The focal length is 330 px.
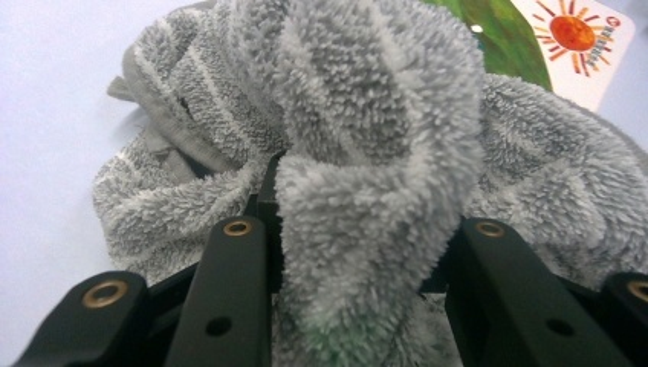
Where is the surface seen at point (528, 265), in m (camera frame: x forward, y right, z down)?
(0.064, 0.040, 0.016)

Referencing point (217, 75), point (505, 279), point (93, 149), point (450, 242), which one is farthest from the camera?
point (93, 149)

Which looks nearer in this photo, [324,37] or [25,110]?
[324,37]

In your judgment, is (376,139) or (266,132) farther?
(266,132)

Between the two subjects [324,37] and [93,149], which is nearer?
[324,37]

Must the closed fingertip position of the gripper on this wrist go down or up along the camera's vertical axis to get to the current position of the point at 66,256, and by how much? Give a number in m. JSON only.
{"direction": "down", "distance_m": 0.020}

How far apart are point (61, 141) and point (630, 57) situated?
0.281m

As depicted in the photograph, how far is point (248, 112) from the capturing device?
0.107m

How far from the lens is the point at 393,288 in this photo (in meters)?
0.073

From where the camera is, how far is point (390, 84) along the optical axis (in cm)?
7.1

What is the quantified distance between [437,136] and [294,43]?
39mm

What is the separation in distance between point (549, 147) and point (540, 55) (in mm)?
84

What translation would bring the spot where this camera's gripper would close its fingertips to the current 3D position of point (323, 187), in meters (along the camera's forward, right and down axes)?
(-0.041, -0.010, -0.007)

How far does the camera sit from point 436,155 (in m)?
0.070

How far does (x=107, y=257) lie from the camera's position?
127mm

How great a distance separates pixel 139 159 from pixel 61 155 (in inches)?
2.08

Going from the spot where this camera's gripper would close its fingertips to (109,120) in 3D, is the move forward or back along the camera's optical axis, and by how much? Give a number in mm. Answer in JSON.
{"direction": "forward", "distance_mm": 35}

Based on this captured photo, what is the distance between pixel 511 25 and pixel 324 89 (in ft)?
0.464

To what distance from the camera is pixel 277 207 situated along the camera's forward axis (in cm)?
8.2

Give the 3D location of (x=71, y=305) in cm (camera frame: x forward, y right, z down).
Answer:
(5.4, -4.2, 2.0)

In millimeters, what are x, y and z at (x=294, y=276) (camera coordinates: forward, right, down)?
(76, -7, 21)

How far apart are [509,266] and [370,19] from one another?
0.195 feet

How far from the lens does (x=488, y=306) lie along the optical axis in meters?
0.060

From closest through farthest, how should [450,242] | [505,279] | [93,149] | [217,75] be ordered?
[505,279]
[450,242]
[217,75]
[93,149]

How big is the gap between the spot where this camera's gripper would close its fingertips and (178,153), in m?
0.067

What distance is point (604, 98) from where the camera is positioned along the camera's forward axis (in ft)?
0.534

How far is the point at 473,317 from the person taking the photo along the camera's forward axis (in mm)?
66
